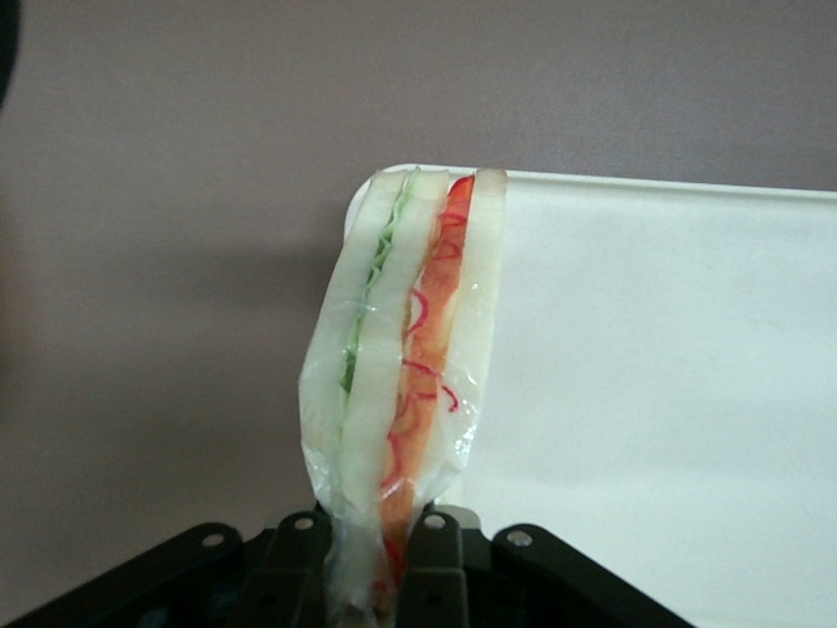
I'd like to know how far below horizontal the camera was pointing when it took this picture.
about 77°
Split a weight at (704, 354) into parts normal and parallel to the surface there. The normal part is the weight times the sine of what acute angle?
about 90°
